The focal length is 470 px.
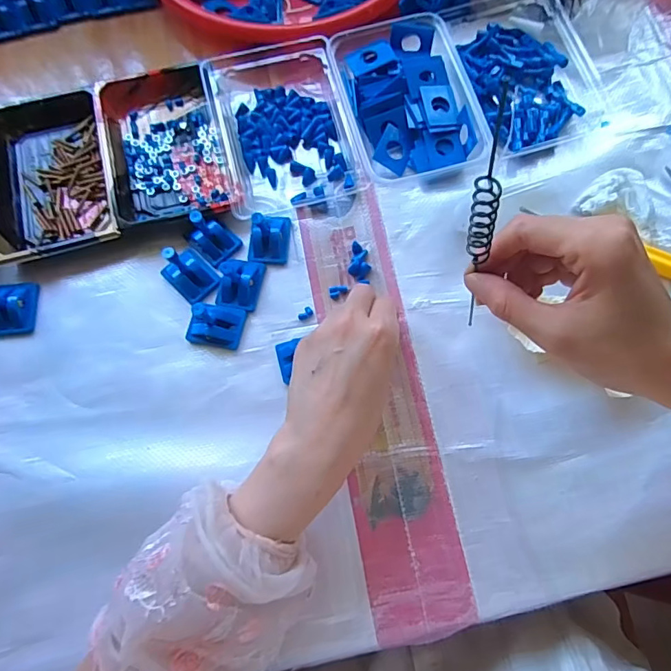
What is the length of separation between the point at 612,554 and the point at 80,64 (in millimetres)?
705

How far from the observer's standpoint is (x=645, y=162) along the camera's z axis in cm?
41.3

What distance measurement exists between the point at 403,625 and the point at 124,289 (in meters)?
0.353

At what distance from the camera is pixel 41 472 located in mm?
395

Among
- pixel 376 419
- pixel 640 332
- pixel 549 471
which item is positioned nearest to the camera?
pixel 640 332

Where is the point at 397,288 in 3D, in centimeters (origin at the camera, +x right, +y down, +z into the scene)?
(5.5, -4.1, 40.3)

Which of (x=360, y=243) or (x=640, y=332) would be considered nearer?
(x=640, y=332)

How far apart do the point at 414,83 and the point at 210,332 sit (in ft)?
0.953

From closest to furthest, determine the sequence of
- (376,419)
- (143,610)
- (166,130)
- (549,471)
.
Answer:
(143,610) < (376,419) < (549,471) < (166,130)

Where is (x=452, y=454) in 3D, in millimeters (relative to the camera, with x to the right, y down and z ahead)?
(92, 93, 361)

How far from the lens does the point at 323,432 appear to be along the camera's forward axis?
0.978ft

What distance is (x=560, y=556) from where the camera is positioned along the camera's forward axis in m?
0.338

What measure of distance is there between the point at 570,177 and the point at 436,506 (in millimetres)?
316

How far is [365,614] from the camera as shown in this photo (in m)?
0.340

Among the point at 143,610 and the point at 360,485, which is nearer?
the point at 143,610

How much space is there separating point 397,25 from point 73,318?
1.300ft

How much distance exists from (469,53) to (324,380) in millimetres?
366

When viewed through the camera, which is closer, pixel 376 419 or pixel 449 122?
pixel 376 419

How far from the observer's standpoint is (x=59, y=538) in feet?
1.241

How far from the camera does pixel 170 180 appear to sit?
0.456 m

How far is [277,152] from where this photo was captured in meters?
0.451

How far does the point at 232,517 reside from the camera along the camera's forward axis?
289 millimetres

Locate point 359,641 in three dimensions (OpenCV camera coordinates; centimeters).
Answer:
(1.9, 21.8, 33.8)
